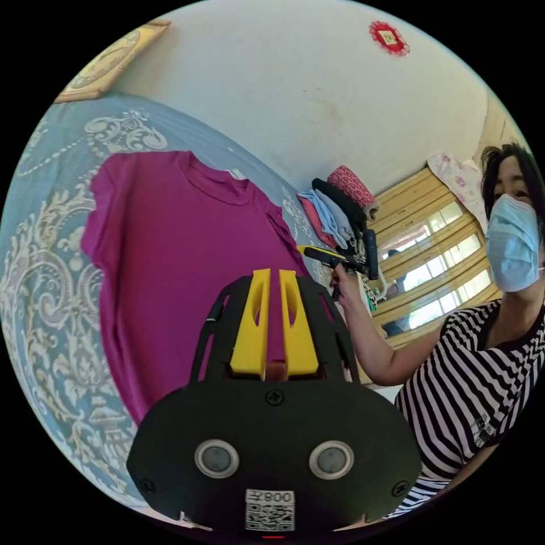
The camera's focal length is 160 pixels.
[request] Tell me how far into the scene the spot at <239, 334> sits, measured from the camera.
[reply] Roughly 0.076 metres
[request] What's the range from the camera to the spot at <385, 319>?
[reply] Roughly 1.937 metres
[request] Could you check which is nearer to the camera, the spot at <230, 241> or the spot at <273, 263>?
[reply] The spot at <230, 241>
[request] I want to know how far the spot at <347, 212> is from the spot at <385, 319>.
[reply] Roughly 1.851 metres
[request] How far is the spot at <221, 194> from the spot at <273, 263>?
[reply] Roughly 0.235 metres
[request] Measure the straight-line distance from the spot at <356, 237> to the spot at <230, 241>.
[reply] Roughly 0.990 metres
